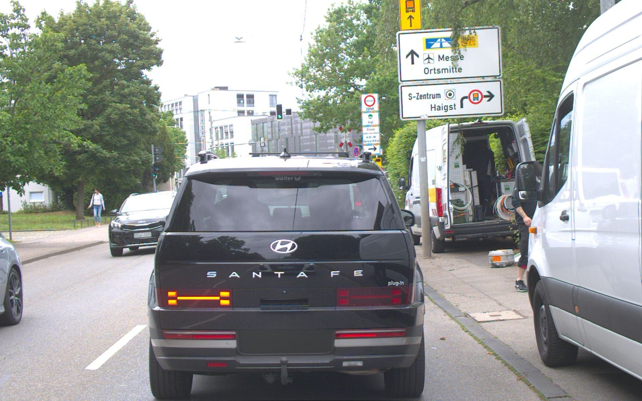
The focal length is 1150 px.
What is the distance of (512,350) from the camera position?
10333 mm

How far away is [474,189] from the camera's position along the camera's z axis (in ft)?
74.5

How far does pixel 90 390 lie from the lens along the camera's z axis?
8.57m

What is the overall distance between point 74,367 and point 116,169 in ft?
170

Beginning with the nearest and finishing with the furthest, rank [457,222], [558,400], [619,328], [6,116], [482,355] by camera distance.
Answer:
[619,328] → [558,400] → [482,355] → [457,222] → [6,116]

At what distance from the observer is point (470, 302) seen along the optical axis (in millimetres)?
14460

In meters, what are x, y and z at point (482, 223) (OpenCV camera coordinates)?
(3.25, 0.53, 22.78)

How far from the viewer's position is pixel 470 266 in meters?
19.9

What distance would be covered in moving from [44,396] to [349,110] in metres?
53.1

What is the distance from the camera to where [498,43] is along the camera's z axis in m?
22.1

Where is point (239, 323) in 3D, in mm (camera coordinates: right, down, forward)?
(-486, 768, 6983)

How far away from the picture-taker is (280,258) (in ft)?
22.9

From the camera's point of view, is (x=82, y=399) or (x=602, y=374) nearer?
(x=82, y=399)

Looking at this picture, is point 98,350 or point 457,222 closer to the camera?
point 98,350

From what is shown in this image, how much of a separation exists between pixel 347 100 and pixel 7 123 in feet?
99.3

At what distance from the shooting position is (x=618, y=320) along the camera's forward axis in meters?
6.82

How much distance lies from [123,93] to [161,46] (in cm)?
512

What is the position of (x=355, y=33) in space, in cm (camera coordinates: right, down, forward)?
(199, -884, 6234)

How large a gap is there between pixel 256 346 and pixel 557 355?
3012 mm

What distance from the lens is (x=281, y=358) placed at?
704 centimetres

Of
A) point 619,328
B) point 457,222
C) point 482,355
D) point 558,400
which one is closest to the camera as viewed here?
point 619,328

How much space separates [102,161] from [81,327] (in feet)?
151

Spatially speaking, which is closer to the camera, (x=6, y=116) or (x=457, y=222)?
(x=457, y=222)
